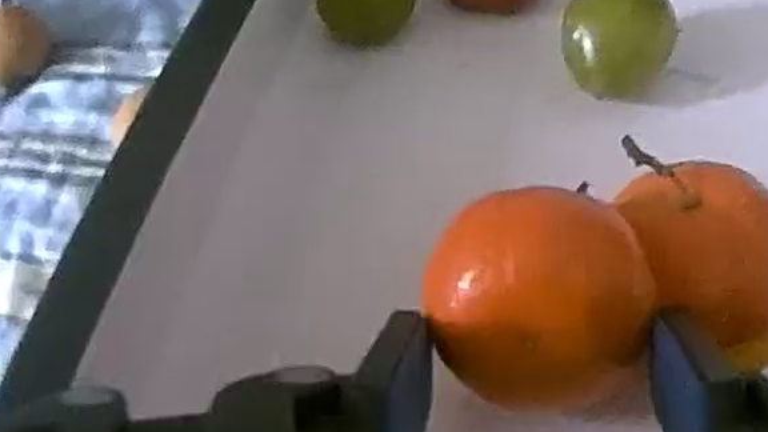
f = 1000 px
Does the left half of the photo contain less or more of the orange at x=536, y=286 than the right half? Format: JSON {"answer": "less"}
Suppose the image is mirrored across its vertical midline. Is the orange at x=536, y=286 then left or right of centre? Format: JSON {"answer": "left"}
